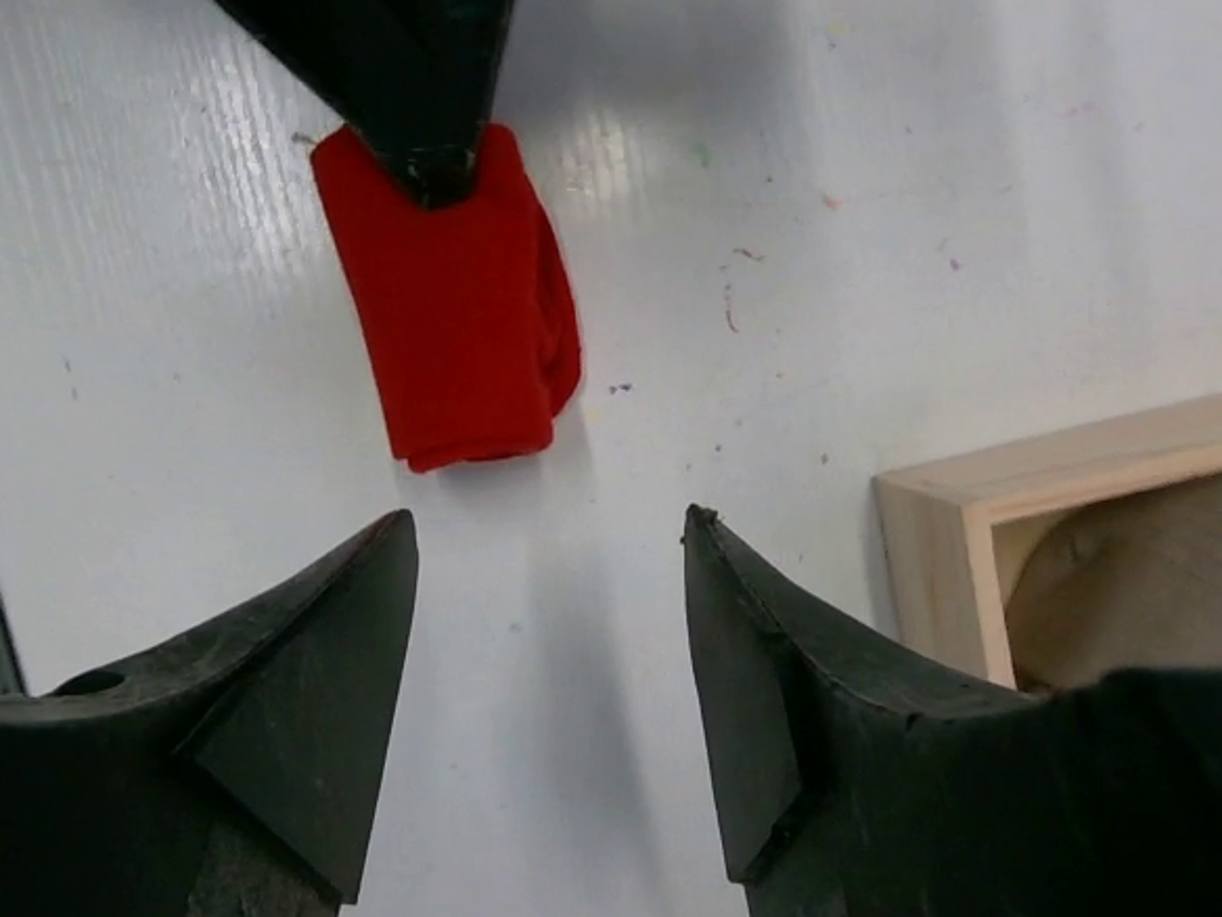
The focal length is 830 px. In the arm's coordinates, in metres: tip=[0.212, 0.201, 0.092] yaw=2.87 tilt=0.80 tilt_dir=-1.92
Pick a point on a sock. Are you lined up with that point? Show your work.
Sock: pixel (463, 298)
Going straight down, the gripper lands at: (538, 472)
Offset right in the image ≈ -0.018 m
Offset up in the image ≈ 0.047 m
Image right, in the arm's axes = (cos(yaw), sin(yaw)) = (cos(2.87), sin(2.87)) = (-0.963, 0.268)
Image up, in the arm's axes = (-sin(yaw), cos(yaw)) = (-0.268, -0.963)
Move = offset right × image right + offset up × image up = -0.018 × (-0.963, 0.268) + 0.047 × (-0.268, -0.963) = (0.005, -0.050) m
Target = tip + move = (0.212, 0.201) + (0.005, -0.050) = (0.217, 0.151) m
Length of the move = √(0.005² + (-0.050)²) = 0.050 m
Lined up (within 0.02 m)? 0.050 ≥ 0.02, so no
